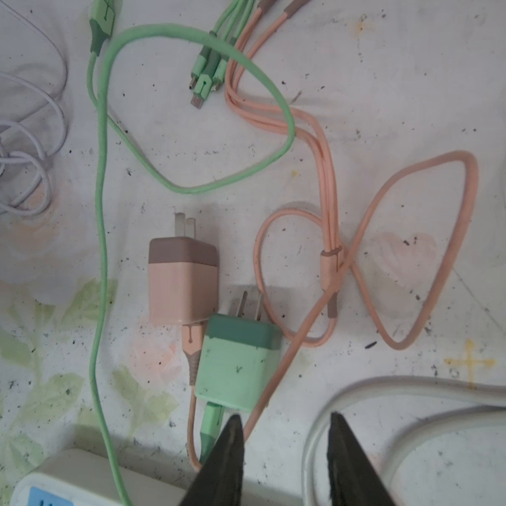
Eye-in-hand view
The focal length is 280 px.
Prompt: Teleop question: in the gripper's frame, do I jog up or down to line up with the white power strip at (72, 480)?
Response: Move the gripper down.

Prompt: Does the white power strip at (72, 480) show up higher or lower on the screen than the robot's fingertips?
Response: In the photo, the white power strip at (72, 480) appears lower than the robot's fingertips.

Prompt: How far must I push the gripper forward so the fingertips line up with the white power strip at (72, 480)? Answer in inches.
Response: 1.5 in along the approach axis.

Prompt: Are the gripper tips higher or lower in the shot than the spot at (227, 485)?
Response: The gripper tips are higher in the shot.

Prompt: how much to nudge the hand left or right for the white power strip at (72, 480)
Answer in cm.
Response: I'd say 13.5 cm left.

